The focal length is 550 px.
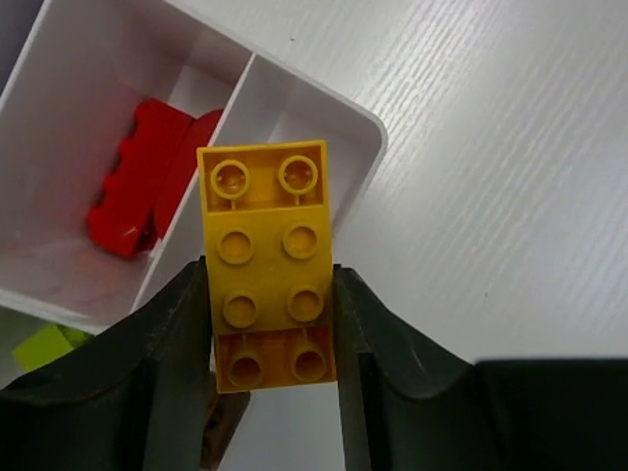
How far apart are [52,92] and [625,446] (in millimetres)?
166

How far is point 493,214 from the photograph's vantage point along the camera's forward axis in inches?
9.68

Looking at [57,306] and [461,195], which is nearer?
[57,306]

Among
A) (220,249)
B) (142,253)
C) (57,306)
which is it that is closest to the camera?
(220,249)

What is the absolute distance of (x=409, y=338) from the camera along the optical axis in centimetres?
9.4

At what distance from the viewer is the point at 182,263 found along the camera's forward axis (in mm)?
178

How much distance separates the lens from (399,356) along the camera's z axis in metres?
0.085

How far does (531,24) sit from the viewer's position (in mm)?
240

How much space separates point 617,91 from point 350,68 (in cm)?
11.9

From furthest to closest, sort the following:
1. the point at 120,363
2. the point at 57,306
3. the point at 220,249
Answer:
the point at 57,306
the point at 220,249
the point at 120,363

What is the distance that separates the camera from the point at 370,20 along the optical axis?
0.796 ft

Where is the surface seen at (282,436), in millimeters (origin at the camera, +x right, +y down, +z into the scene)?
(-15, 93, 256)

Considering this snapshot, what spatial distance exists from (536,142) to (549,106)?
1.7 cm

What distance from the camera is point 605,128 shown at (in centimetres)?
24.2

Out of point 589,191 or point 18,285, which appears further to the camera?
point 589,191

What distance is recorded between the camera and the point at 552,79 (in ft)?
0.791

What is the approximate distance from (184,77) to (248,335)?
0.489 feet

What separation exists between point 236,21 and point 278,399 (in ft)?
0.576

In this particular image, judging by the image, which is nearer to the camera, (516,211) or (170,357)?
(170,357)

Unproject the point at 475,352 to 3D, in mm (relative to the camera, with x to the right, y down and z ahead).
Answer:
(73, 52, 250)

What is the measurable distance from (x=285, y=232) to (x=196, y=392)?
4.2cm

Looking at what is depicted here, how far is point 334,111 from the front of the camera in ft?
0.617

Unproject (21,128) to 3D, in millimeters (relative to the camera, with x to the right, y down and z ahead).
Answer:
(-83, -31, 151)
